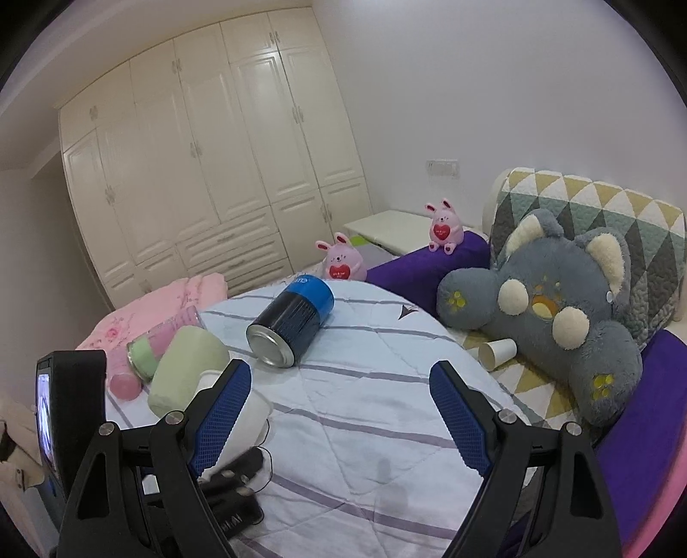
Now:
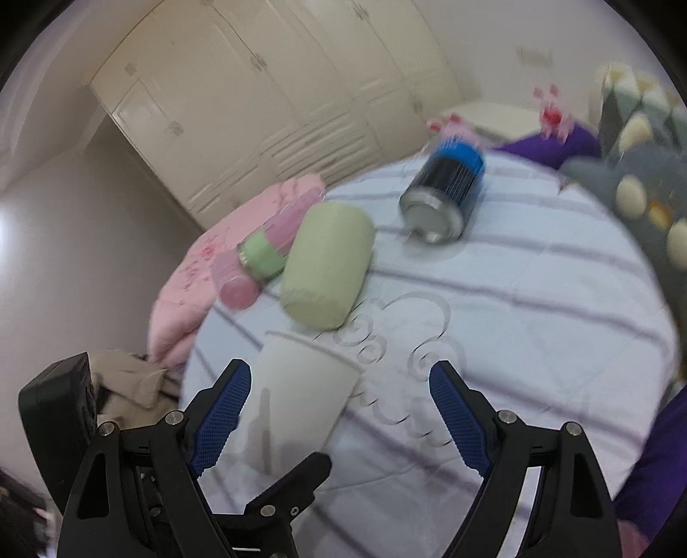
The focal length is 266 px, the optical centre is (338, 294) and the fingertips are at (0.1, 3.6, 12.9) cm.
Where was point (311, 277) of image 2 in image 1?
[168, 389]
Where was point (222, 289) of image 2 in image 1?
[112, 380]
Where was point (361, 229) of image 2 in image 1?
[214, 353]
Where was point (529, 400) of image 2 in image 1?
[323, 500]
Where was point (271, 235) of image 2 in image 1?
[153, 342]
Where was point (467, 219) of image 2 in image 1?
[305, 347]
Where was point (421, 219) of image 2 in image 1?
[260, 350]
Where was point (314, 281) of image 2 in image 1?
[171, 391]
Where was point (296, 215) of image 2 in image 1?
[173, 330]
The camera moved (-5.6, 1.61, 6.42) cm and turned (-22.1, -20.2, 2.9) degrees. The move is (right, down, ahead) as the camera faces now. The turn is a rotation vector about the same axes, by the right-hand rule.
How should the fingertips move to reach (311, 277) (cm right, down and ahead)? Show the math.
In image 1: (168, 389)
Lens distortion: too large to triangulate
Depth ≈ 21.0 cm
Right of the camera = (x − centre x) × depth / focal length = (311 − 338) × 21.0 / 266 = -2.1 cm
Down from the camera = (y − centre y) × depth / focal length = (277 − 294) × 21.0 / 266 = -1.3 cm
Offset = (right, down, depth) − fingertips = (-2.1, -1.3, 21.0) − (0.1, 3.6, 12.9) = (-2.2, -4.9, 8.1) cm
Is that point where the fingertips would close? no
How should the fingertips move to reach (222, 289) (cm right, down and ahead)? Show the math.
In image 1: (112, 380)
Lens distortion: too large to triangulate
Depth ≈ 31.6 cm
Right of the camera ≈ -14.8 cm
Down from the camera ≈ -0.7 cm
Offset = (right, down, depth) − fingertips = (-14.8, -0.7, 31.6) − (0.1, 3.6, 12.9) = (-14.9, -4.3, 18.7) cm
Is that point where the fingertips would close? no
